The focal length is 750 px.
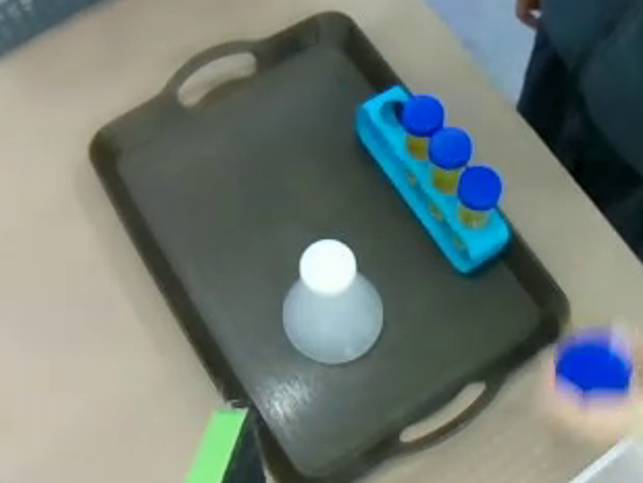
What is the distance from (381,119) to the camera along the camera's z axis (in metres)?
0.66

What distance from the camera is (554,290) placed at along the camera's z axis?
2.024ft

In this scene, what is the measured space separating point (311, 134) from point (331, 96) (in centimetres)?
4.6

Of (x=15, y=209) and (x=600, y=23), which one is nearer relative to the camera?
(x=600, y=23)

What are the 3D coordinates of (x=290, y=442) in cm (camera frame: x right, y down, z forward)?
(-2.9, 16.5, 61.1)

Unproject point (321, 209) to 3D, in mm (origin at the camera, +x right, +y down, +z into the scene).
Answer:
(0, -29, 682)

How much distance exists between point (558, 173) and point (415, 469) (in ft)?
1.00

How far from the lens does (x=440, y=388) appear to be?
0.62 meters

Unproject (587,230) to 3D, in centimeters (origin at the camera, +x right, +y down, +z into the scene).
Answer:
(24.4, -1.0, 66.6)

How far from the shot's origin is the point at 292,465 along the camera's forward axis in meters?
0.60

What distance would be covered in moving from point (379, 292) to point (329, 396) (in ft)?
0.33

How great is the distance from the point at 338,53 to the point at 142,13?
0.22 m

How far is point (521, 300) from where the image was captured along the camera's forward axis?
0.64m

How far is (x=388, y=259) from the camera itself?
0.66 meters

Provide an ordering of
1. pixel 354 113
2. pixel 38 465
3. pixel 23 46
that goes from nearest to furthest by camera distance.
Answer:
pixel 38 465
pixel 354 113
pixel 23 46

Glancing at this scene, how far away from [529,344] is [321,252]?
22.5 centimetres

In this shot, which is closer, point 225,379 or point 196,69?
point 225,379

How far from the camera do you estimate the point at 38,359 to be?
2.127 feet

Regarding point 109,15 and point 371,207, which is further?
point 109,15

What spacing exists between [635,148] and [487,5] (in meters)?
1.32

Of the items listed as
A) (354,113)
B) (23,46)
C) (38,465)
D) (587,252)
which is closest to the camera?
(38,465)

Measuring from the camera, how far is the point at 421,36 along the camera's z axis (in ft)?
2.45

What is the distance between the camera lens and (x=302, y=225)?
0.68 meters
